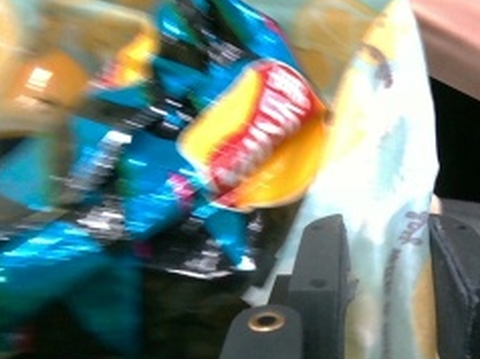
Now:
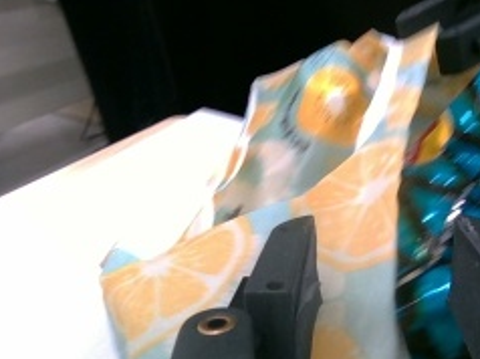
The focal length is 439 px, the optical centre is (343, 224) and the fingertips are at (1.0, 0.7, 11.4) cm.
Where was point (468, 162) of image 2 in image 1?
[171, 80]
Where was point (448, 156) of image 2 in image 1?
[150, 74]
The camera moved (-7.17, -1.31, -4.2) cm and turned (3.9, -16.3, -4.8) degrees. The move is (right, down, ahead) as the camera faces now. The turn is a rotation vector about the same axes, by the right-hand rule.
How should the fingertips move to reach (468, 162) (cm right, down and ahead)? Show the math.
In image 1: (171, 80)
Lens distortion: small
With the camera's turn undone = (171, 80) rotated by (-3.9, 16.3, 4.8) degrees = (316, 113)
Disparity in x = 316 − 468 = -152 px
Pixels from centre = 316 − 343 = -27 px
Depth = (focal length × move right − pixels from centre × move ahead) / disparity = (439 × (-7.17) − (-27) × (-4.2)) / (-152) = (-3147.63 − 113.4) / (-152) = -3261.03 / (-152) = 21.5 cm
Right of the camera = (x − centre x) × depth / focal length = (468 − 343) × 21.5 / 439 = 6.1 cm
Down from the camera = (y − centre y) × depth / focal length = (162 − 224) × 21.5 / 439 = -3.0 cm
Offset = (right, down, depth) − fingertips = (6.1, -3.0, 21.5) − (1.0, 0.7, 11.4) = (5.1, -3.7, 10.1) cm
Between the fingers? no
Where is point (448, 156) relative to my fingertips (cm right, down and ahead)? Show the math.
In image 1: (150, 74)
Lens distortion: small
With the camera's turn undone = (150, 74) rotated by (-3.9, 16.3, 4.8) degrees = (298, 107)
Disparity in x = 298 − 448 = -150 px
Pixels from centre = 298 − 343 = -45 px
Depth = (focal length × move right − pixels from centre × move ahead) / disparity = (439 × (-7.17) − (-45) × (-4.2)) / (-150) = (-3147.63 − 189) / (-150) = -3336.63 / (-150) = 22.2 cm
Right of the camera = (x − centre x) × depth / focal length = (448 − 343) × 22.2 / 439 = 5.3 cm
Down from the camera = (y − centre y) × depth / focal length = (156 − 224) × 22.2 / 439 = -3.4 cm
Offset = (right, down, depth) − fingertips = (5.3, -3.4, 22.2) − (1.0, 0.7, 11.4) = (4.3, -4.1, 10.8) cm
Between the fingers? no
